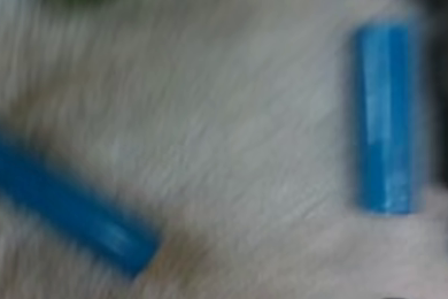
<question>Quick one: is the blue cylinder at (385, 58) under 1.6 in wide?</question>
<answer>Yes</answer>
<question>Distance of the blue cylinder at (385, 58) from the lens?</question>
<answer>Depth: 0.224 m.</answer>
